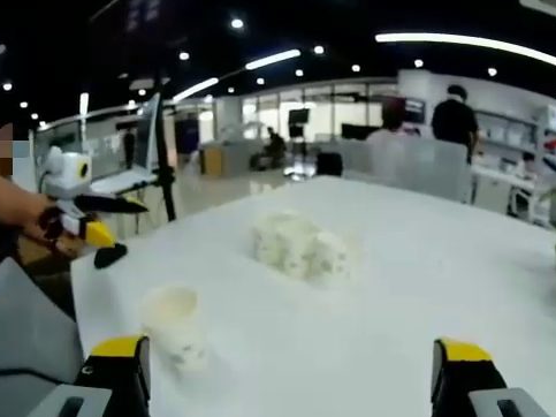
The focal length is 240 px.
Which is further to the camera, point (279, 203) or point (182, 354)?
point (279, 203)

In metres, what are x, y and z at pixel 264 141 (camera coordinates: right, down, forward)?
(-0.344, -1.662, 5.850)

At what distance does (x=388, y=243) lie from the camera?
1.705ft

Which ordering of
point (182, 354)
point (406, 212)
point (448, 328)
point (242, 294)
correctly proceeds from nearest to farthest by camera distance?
point (182, 354) < point (448, 328) < point (242, 294) < point (406, 212)

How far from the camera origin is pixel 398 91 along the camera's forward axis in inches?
169.58

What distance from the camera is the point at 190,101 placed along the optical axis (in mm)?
5625

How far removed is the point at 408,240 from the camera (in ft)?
1.74

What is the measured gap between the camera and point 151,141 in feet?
1.99

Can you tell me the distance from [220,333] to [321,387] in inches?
5.98

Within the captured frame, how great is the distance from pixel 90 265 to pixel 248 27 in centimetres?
402.9

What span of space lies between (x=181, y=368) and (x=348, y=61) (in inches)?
221.15

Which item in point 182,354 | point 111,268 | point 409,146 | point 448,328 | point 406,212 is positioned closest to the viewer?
point 182,354

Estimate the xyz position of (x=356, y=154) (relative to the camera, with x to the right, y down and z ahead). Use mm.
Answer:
(730, -517, 2187)

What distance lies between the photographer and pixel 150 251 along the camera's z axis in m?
0.53

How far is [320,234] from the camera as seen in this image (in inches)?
15.07

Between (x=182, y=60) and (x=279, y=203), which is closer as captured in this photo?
(x=279, y=203)

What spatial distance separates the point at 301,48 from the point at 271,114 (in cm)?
209.6

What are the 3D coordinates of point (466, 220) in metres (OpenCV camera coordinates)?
(0.637, 0.023, 0.646)

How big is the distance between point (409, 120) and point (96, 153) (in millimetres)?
6458

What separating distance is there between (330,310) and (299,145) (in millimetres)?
5800

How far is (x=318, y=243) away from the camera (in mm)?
365

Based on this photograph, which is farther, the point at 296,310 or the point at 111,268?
the point at 111,268

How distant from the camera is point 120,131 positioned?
4981 millimetres
